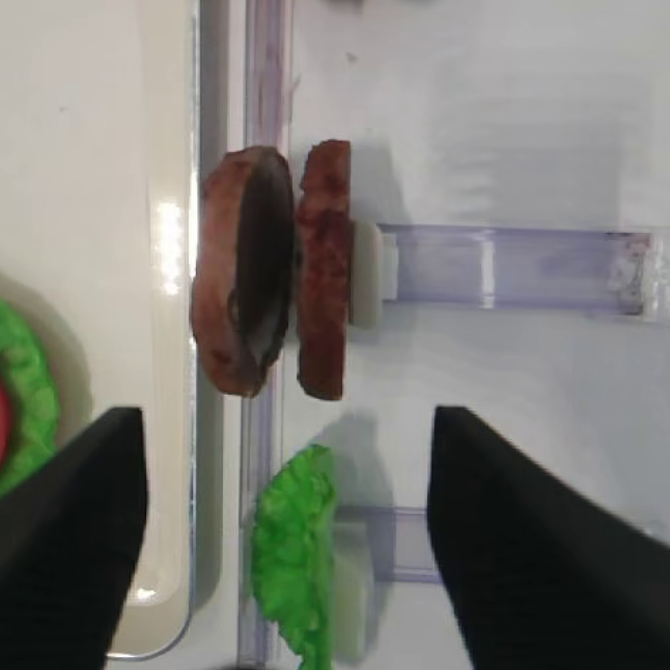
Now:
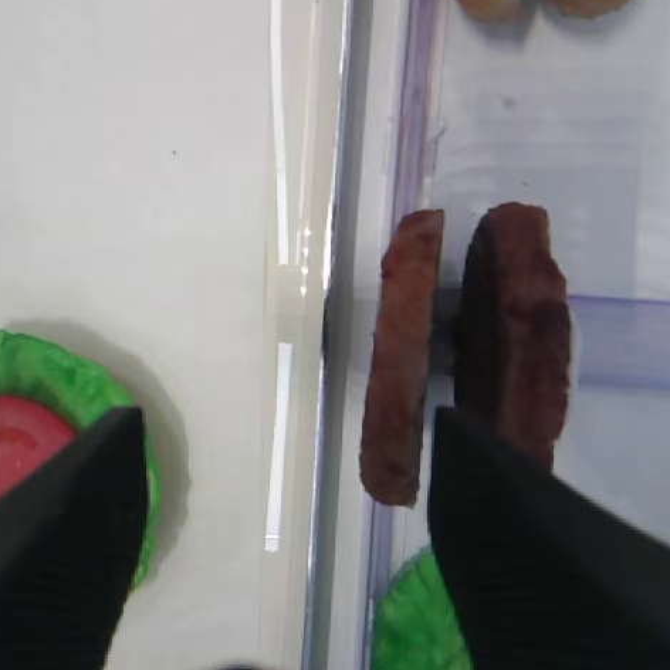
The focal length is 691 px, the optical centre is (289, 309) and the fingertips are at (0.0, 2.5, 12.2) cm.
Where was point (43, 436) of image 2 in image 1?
out of view
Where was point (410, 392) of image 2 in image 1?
[223, 289]
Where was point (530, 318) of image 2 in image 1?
[315, 225]
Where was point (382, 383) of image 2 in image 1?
[202, 283]
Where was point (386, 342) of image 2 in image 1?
[204, 249]
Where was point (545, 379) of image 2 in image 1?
[327, 273]
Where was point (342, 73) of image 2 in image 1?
[196, 33]
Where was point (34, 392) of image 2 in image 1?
out of view
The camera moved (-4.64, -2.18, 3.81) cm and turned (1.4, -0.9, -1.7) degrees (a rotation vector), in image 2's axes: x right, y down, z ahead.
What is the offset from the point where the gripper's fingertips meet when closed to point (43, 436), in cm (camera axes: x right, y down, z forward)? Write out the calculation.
In image 1: out of view, so can't triangulate
Depth ~ 24.7 cm
Right of the camera = (x - centre x) * depth / focal length = (43 - 289) * 24.7 / 691 = -8.8 cm
Down from the camera = (y - centre y) * depth / focal length = (436 - 309) * 24.7 / 691 = 4.5 cm
From the fingertips = (right, down, depth) - fingertips = (-8.8, 4.5, 24.7) - (0.0, 2.5, 12.2) = (-8.8, 2.0, 12.5) cm
Between the fingers? no
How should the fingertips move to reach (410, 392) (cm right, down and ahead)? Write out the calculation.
In image 1: (223, 289)
Lens distortion: small
With the camera's turn undone = (223, 289) rotated by (-1.4, 0.9, 1.7) degrees = (234, 304)
Disparity in x = 234 - 410 = -176 px
Pixels from centre = 234 - 289 = -55 px
Depth = (focal length * move right - pixels from centre * move ahead) / disparity = (691 * (-4.64) - (-55) * 3.81) / (-176) = (-3206.24 - (-209.55)) / (-176) = -2996.69 / (-176) = 17.0 cm
Right of the camera = (x - centre x) * depth / focal length = (410 - 289) * 17.0 / 691 = 3.0 cm
Down from the camera = (y - centre y) * depth / focal length = (392 - 309) * 17.0 / 691 = 2.0 cm
From the fingertips = (right, down, depth) - fingertips = (3.0, 2.0, 17.0) - (0.0, 2.5, 12.2) = (3.0, -0.5, 4.8) cm
Between the fingers? no
